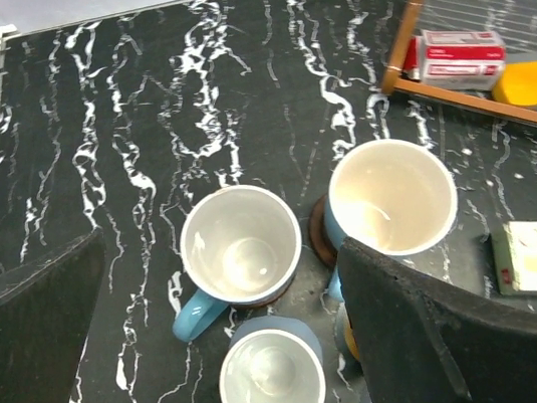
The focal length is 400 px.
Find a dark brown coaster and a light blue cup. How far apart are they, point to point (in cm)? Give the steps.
Dark brown coaster: at (321, 243), depth ≈ 36.2 cm
Light blue cup: at (241, 238), depth ≈ 36.2 cm
Difference in the image plane ≈ 7.4 cm
Depth difference = 36.2 - 36.2 = 0.0 cm
Total distance = √(difference in the image plane² + depth difference²) = √(7.4² + 0.0²) = 7.4 cm
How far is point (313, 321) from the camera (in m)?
0.347
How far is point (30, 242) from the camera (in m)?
0.413
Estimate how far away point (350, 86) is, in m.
0.417
